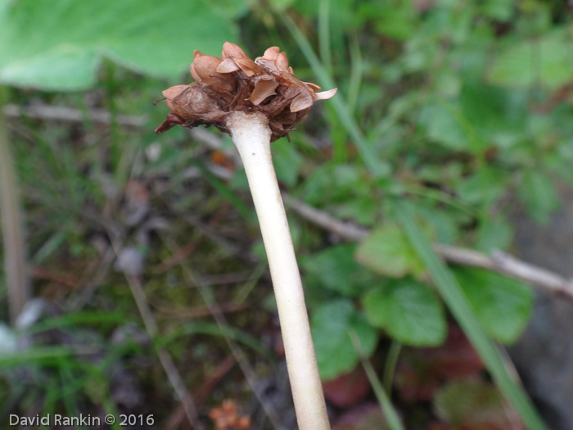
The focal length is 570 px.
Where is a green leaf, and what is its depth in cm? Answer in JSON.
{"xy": [407, 312], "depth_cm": 15.7}
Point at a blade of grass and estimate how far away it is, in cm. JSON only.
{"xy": [337, 103], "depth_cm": 16.2}
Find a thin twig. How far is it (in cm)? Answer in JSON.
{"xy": [153, 334], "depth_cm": 19.0}
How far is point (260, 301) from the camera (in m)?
0.196
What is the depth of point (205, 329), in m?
0.189
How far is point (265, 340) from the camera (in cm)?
18.8
